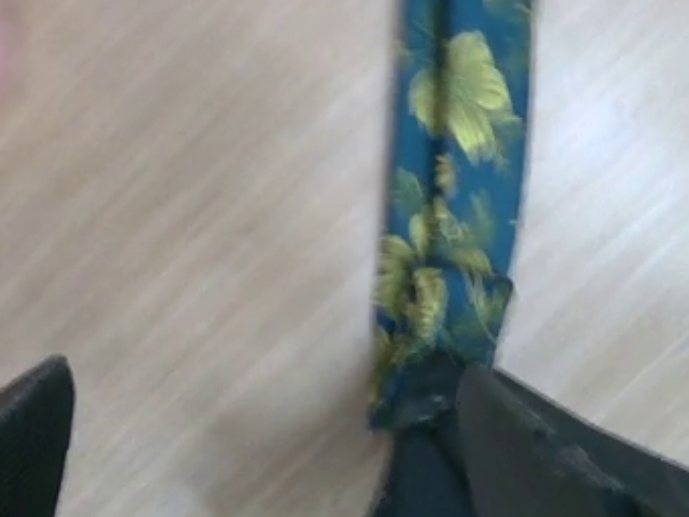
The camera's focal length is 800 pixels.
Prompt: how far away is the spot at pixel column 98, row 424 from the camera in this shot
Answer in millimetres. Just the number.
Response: 324

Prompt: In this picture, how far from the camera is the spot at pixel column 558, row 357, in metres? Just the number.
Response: 0.337

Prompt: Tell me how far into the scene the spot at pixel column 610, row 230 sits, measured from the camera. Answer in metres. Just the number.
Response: 0.334

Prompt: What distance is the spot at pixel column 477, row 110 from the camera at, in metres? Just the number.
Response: 0.305

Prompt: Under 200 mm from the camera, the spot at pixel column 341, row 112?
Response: No.

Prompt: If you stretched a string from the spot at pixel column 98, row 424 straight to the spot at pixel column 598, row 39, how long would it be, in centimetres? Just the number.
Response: 25.7

